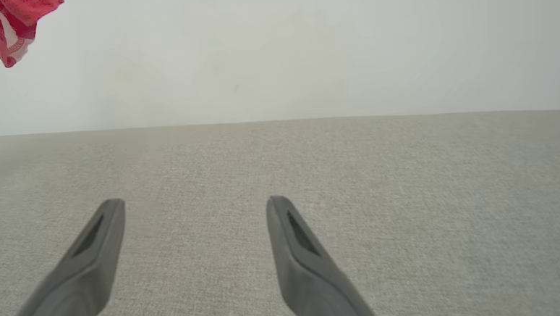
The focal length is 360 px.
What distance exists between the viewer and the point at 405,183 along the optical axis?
1.061 feet

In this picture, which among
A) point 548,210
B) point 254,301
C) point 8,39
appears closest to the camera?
point 254,301

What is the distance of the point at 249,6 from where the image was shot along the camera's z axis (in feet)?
1.99

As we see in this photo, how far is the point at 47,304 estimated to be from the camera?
0.205ft

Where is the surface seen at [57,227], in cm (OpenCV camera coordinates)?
(-19.4, 6.0, 27.5)

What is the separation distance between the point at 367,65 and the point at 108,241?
2.012 feet

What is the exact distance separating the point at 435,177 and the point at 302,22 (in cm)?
38.4

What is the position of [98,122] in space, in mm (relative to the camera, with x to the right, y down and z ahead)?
(-379, -80, 697)

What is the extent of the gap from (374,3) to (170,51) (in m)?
0.34

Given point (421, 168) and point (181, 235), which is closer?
point (181, 235)

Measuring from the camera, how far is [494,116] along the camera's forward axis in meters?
0.46

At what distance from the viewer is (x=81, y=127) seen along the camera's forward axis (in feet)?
2.30

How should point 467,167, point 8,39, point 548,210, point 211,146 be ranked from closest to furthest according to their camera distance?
point 8,39 < point 548,210 < point 467,167 < point 211,146

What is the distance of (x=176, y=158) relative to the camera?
383 mm

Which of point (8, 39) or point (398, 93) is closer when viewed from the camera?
point (8, 39)

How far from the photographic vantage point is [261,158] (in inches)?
14.68

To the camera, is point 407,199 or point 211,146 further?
point 211,146

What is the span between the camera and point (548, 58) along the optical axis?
0.64 m

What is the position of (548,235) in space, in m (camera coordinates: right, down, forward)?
(0.179, 0.053, 0.266)

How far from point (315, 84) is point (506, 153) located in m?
0.35

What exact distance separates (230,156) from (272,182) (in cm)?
7.3

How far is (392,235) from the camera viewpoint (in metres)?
0.27

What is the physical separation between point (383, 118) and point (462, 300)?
288 millimetres
